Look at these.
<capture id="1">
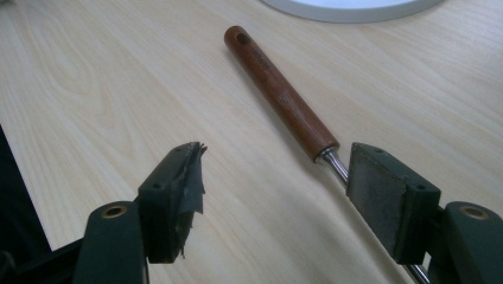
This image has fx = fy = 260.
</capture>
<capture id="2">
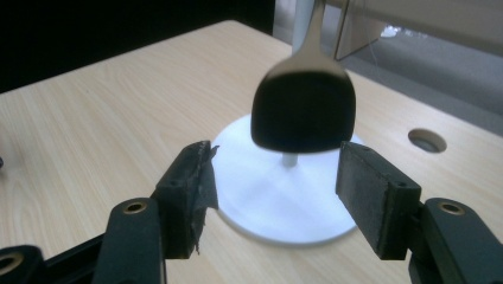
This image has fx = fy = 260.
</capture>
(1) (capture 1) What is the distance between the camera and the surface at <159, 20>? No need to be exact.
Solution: 0.23 m
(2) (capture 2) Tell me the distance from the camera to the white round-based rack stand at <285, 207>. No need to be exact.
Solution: 0.27 m
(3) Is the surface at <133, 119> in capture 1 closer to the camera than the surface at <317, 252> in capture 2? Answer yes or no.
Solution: Yes
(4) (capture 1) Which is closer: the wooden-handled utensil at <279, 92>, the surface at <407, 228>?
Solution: The surface at <407, 228>
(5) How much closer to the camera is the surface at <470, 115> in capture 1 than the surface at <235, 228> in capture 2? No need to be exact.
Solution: 0.11 m
